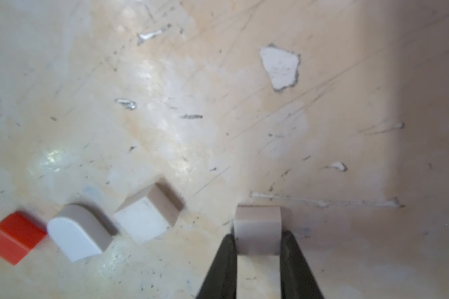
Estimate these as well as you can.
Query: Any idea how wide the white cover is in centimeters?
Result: roughly 1.8 centimetres
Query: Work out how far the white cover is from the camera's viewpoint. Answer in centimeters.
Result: roughly 8.7 centimetres
